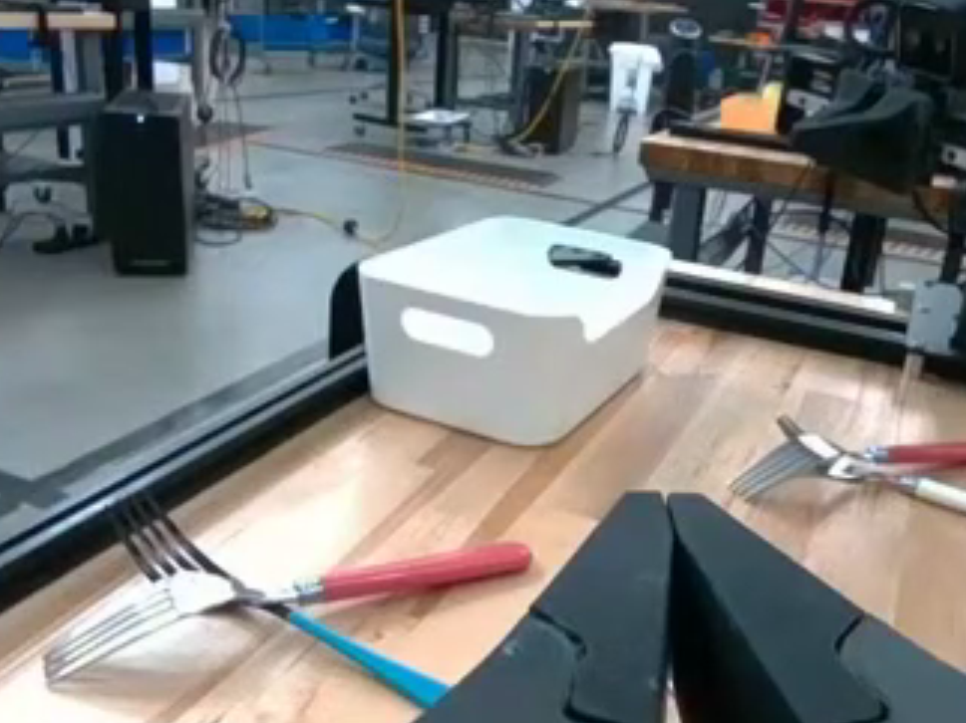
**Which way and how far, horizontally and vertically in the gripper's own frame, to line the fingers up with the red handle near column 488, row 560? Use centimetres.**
You'd move 5.2 centimetres to the left and 16.8 centimetres down.

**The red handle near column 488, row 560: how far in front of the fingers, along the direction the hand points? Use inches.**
10.8 inches in the pointing direction.

